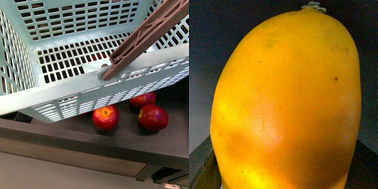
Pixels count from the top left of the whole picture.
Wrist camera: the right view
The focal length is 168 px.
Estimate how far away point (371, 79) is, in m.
0.129
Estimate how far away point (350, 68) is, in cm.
6.5
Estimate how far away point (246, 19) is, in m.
0.110
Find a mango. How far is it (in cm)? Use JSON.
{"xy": [290, 105], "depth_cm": 5.9}
